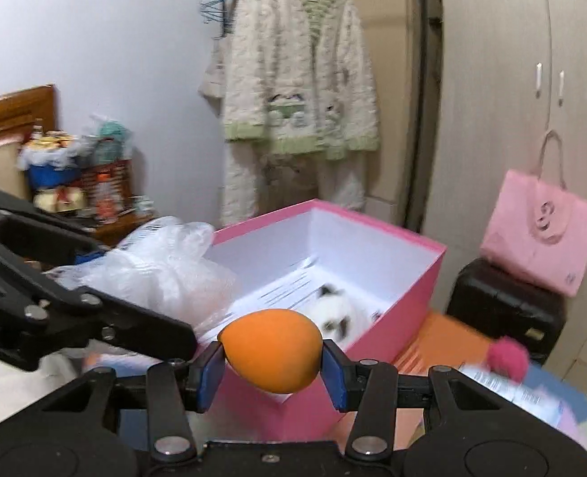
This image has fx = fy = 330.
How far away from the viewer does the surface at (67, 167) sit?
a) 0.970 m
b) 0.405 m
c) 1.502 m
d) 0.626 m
a)
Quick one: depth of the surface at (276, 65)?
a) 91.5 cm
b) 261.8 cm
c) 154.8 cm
a)
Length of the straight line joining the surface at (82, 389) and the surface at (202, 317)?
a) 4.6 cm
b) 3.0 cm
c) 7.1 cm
c)
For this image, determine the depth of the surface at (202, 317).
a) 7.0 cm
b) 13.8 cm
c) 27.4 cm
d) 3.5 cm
b)
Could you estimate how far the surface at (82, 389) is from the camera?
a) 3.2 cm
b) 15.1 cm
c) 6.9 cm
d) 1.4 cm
c)
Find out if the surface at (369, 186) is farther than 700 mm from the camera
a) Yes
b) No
a)
